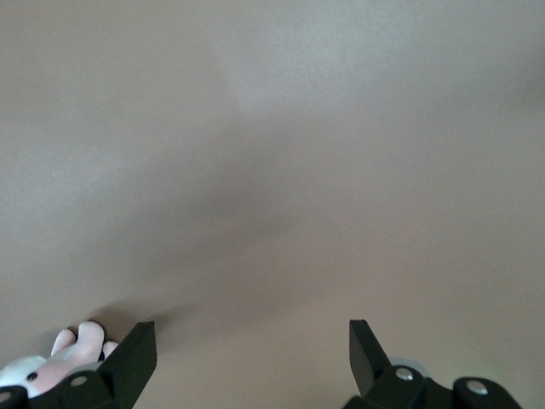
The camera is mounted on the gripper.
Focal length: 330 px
I want to know how far the spot at <302, 391> is from the camera. Reply in plain English.
Answer: It's roughly 0.597 meters from the lens.
how far away is the spot at <119, 160> from the camera in this shot
Reply in plain English.
Answer: The depth is 0.470 meters.
Is the spot at <122, 172> more distant from the camera than 1 meter?
Answer: nope
What's the length of the vector from the spot at <122, 172> to the spot at <302, 391>? Reply in plain English.
Answer: It's about 0.488 meters.
Where along the depth axis is the spot at <405, 325>, counting from the camera? Reply in plain English.
Answer: The camera is 0.549 meters from the spot at <405, 325>.
Is it the case that the spot at <461, 354> is closer to the camera than the spot at <99, 16>?
Answer: nope
